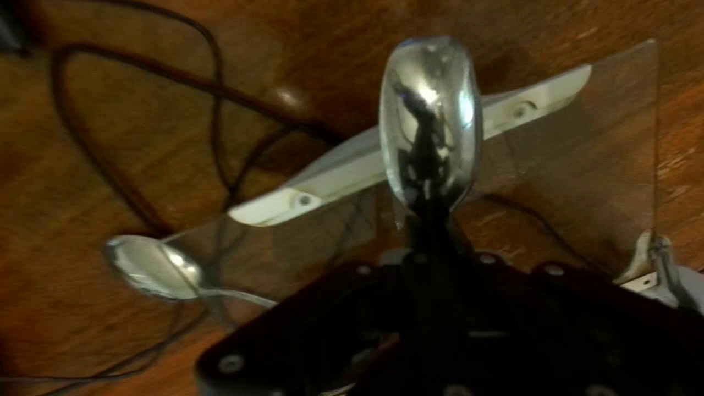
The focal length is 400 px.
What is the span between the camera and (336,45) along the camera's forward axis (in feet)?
0.719

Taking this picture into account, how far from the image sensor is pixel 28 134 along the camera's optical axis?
0.702 ft

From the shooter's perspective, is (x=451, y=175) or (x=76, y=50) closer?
(x=451, y=175)

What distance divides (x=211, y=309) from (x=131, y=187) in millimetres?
96

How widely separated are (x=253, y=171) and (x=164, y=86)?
0.065 metres

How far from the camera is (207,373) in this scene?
80 mm

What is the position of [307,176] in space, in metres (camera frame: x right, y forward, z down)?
(-0.025, 0.210, -0.012)

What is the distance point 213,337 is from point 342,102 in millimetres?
188

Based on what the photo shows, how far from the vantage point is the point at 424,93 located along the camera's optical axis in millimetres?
135

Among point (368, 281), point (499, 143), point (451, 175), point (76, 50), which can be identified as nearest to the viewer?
point (368, 281)

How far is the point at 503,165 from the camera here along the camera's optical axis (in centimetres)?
25.9

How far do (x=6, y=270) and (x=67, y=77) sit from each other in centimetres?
12.9

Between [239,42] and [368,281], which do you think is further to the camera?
[239,42]

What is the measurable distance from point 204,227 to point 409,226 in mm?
146

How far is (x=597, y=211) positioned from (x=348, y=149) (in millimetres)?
190

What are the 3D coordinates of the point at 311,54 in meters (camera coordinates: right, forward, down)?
(-0.024, 0.219, -0.079)

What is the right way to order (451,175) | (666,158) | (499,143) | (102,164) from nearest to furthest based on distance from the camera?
(451,175) < (102,164) < (499,143) < (666,158)

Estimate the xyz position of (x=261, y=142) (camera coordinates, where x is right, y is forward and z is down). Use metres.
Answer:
(-0.054, 0.235, -0.034)

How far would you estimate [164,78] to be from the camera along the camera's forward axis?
0.213 m

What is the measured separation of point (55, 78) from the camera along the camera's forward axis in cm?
20.5

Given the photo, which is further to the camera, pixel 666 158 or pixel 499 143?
pixel 666 158

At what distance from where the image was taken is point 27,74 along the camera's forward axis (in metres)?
0.202

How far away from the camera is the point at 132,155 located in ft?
0.743
